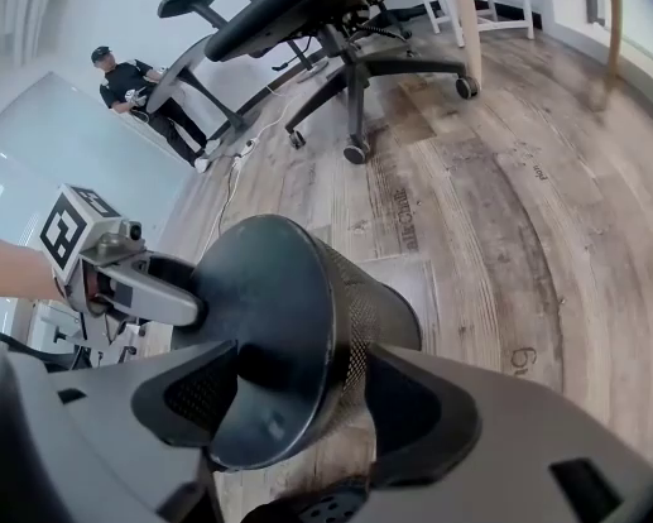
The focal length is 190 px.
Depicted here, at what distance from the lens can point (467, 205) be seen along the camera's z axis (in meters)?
0.316

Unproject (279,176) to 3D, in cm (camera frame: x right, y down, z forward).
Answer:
(-17.8, -33.4, 68.8)

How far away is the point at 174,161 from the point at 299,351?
2.724m

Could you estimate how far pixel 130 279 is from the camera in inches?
4.17

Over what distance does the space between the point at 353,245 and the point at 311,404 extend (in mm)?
353

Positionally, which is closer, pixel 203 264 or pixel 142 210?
pixel 203 264

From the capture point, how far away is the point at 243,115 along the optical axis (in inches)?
63.41

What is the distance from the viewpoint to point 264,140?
0.946 metres

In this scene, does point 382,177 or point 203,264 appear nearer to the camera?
point 203,264

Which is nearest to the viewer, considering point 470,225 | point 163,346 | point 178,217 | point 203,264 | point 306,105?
point 203,264

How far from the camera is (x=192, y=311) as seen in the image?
12.2 cm

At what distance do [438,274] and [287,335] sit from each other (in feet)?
0.972

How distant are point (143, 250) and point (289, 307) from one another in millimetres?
214

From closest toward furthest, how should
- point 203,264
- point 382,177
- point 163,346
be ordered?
point 203,264
point 382,177
point 163,346

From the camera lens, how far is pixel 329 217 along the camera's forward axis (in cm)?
48.1

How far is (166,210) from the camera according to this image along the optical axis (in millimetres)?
1621

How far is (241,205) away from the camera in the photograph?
759 mm

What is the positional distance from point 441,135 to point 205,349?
0.592 metres

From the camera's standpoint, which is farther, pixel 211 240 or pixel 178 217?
pixel 178 217

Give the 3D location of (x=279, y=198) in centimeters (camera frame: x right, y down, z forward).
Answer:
(-16.0, -21.8, 62.7)

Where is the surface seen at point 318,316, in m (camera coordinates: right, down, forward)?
(-0.004, 0.029, 0.099)

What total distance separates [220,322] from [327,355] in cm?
8.6

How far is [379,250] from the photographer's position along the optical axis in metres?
0.379
